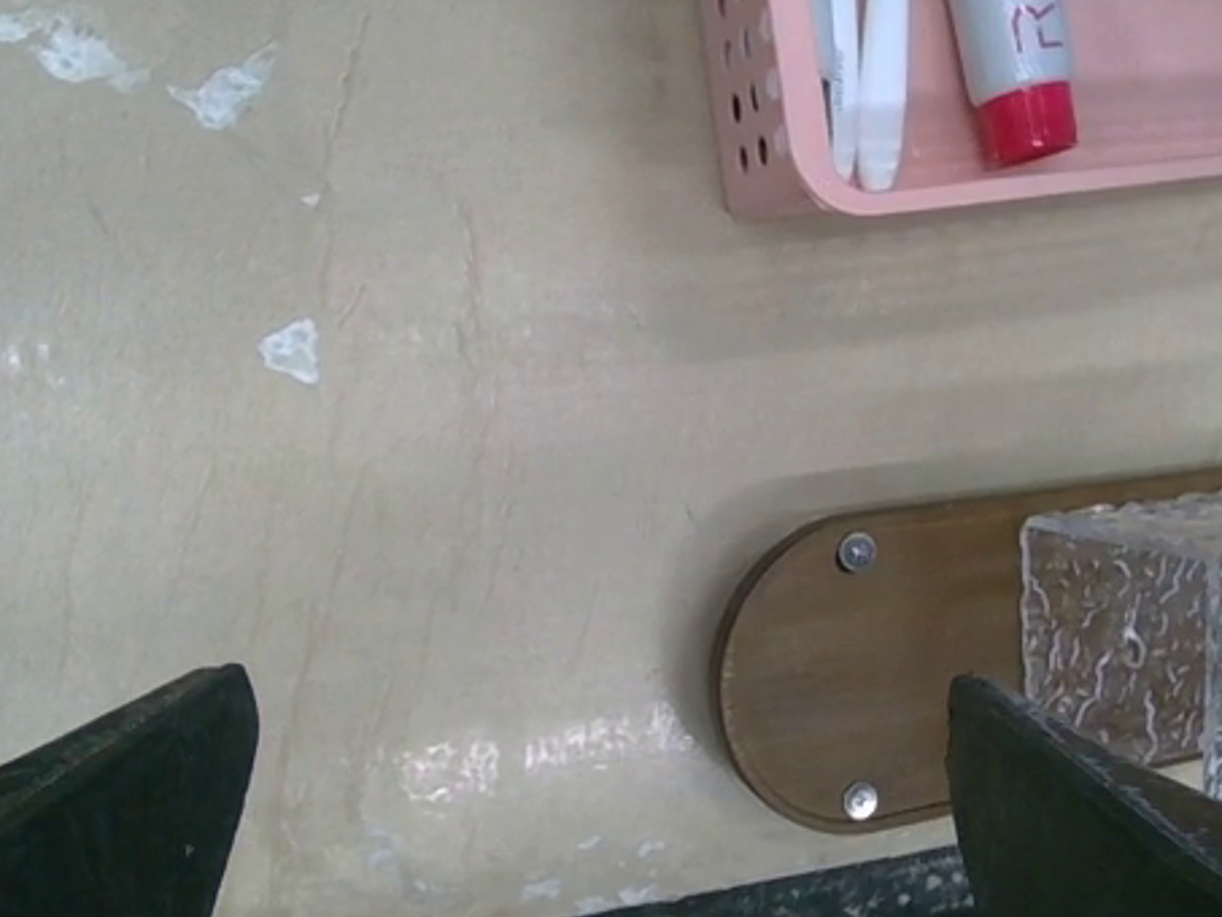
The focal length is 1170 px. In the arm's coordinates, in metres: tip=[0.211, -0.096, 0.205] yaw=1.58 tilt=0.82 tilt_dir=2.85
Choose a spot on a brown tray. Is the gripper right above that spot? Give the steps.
Brown tray: pixel (851, 645)
Spot straight below the gripper: (420, 540)
Offset right in the image ≈ 0.127 m
Offset up in the image ≈ -0.033 m
Image right, in the arm's axes = (cos(yaw), sin(yaw)) = (cos(1.58), sin(1.58)) = (-0.009, 1.000)
Image up, in the arm's axes = (-sin(yaw), cos(yaw)) = (-1.000, -0.009)
Move = offset right × image right + offset up × image up = 0.127 × (-0.009, 1.000) + (-0.033) × (-1.000, -0.009) = (0.032, 0.127) m
New position = tip + move = (0.211, -0.096) + (0.032, 0.127) = (0.243, 0.031) m
Length of the move = √(0.032² + 0.127²) = 0.131 m
Lined up (within 0.02 m)? 0.131 ≥ 0.02, so no
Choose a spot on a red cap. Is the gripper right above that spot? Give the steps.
Red cap: pixel (1023, 117)
Spot straight below the gripper: (420, 540)
Offset right in the image ≈ 0.179 m
Offset up in the image ≈ 0.128 m
Image right, in the arm's axes = (cos(yaw), sin(yaw)) = (cos(1.58), sin(1.58)) = (-0.009, 1.000)
Image up, in the arm's axes = (-sin(yaw), cos(yaw)) = (-1.000, -0.009)
Move = offset right × image right + offset up × image up = 0.179 × (-0.009, 1.000) + 0.128 × (-1.000, -0.009) = (-0.130, 0.178) m
New position = tip + move = (0.211, -0.096) + (-0.130, 0.178) = (0.081, 0.082) m
Length of the move = √((-0.130)² + 0.178²) = 0.220 m
Lined up (within 0.02 m)? 0.220 ≥ 0.02, so no
